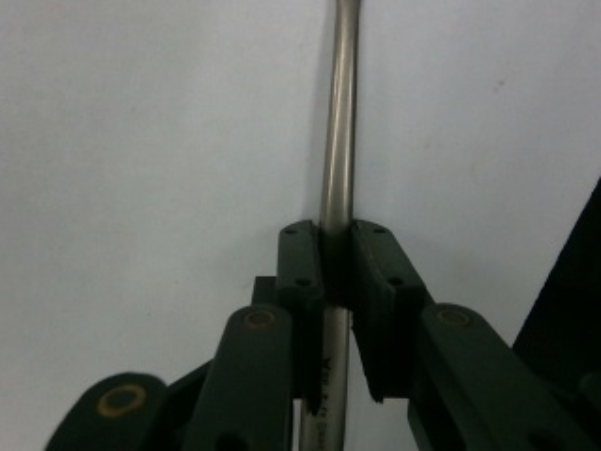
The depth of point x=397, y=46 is 3.9 inches.
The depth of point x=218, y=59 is 3.9 inches.
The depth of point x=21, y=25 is 3.8 inches.
